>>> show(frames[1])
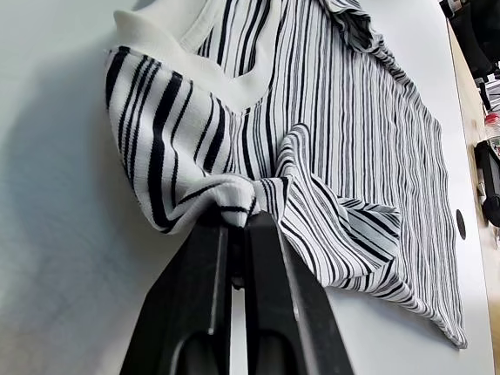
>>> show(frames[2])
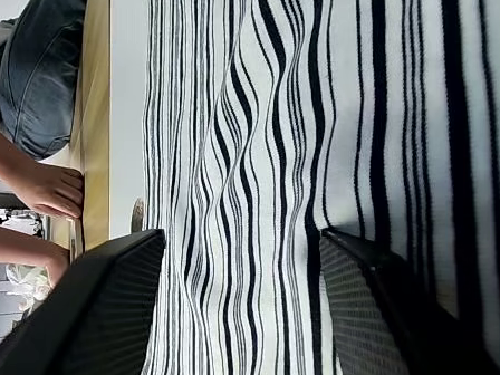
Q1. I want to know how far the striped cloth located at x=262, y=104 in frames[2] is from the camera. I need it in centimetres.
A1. About 13.6cm.

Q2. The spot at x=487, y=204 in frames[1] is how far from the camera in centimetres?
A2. That's 59.7cm.

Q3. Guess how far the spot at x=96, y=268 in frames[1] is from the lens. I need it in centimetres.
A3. Estimated at 9.2cm.

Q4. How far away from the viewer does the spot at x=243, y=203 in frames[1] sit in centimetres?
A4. I'd say 7.8cm.

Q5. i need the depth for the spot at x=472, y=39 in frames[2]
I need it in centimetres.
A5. Roughly 7.5cm.

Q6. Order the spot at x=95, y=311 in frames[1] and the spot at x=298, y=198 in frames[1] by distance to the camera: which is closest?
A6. Should be the spot at x=95, y=311 in frames[1].

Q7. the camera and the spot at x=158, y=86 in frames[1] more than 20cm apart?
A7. No

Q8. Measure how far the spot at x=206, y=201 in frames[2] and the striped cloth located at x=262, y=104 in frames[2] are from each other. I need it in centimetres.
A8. Estimated: 5.9cm.

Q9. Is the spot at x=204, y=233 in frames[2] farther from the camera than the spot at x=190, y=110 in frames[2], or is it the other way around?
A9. The spot at x=190, y=110 in frames[2] is further away.

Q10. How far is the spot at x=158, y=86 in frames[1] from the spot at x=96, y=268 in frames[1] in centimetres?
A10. The distance is about 6.8cm.

